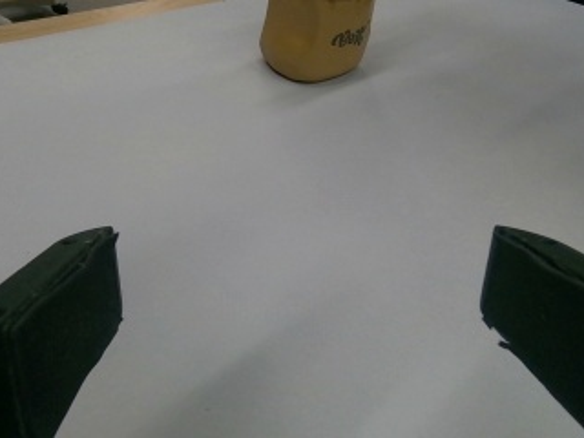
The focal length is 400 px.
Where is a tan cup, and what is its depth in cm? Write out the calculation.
Pixel: (316, 30)
Opposite edges: (261, 41), (365, 41)
Size in the image = 365 - 261 = 104 px
Actual size: about 7.8 cm
Distance = focal length * actual size / size in the image = 400 * 7.8 / 104 = 30.0 cm
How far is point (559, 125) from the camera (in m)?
0.286
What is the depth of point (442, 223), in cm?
20.7
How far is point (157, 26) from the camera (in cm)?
36.1
